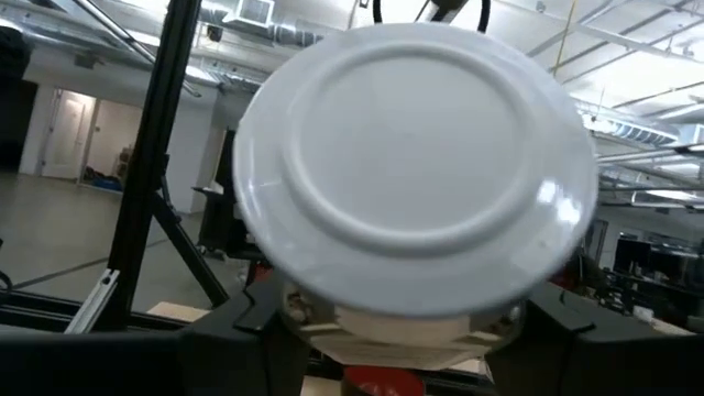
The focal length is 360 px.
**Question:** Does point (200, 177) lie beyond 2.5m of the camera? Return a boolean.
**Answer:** True

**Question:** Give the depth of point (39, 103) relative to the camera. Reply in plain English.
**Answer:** Estimated at 4.46m.

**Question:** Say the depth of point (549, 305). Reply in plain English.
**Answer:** It's about 0.07m away.

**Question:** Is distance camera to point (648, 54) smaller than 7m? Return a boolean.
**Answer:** True

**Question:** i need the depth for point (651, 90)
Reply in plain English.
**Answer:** Close to 3.65m.

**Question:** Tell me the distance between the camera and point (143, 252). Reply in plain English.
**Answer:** Approximately 0.55m.

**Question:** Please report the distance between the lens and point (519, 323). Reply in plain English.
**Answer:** That's 0.07m.

